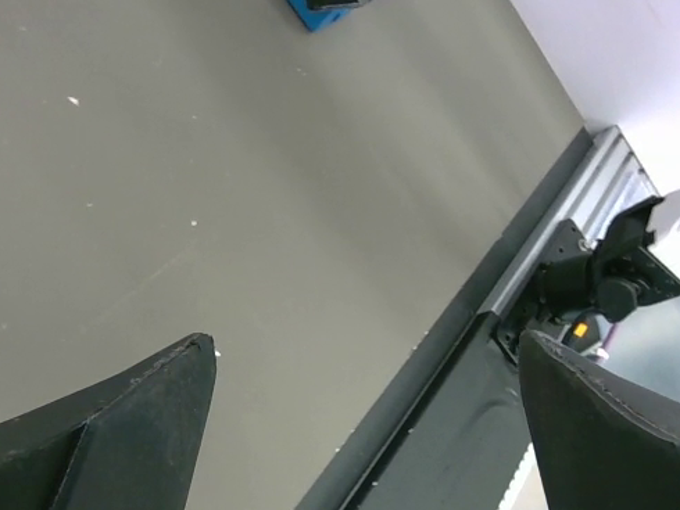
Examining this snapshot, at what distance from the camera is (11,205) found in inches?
12.73

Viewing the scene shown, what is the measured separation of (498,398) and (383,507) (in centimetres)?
15.8

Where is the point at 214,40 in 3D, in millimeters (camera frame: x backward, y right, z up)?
(-424, -96, 164)

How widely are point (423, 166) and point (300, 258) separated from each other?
0.170 m

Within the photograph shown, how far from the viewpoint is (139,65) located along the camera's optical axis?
0.386m

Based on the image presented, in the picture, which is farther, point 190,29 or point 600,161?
point 600,161

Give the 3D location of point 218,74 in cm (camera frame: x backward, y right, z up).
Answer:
(-42.0, -9.2, 13.7)

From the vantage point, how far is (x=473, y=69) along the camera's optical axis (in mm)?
593

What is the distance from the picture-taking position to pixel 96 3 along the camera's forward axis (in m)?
0.380

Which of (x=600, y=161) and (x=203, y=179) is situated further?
(x=600, y=161)

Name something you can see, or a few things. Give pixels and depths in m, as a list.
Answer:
- rail (564, 205): 0.627 m

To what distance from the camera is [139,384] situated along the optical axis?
10.5 centimetres

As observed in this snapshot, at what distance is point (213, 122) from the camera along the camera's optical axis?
0.407 m

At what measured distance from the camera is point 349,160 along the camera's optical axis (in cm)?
46.9

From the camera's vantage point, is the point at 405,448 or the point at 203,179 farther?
the point at 405,448

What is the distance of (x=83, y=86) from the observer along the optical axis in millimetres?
363

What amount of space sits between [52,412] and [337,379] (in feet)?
1.090

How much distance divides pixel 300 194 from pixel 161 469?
33.5 centimetres
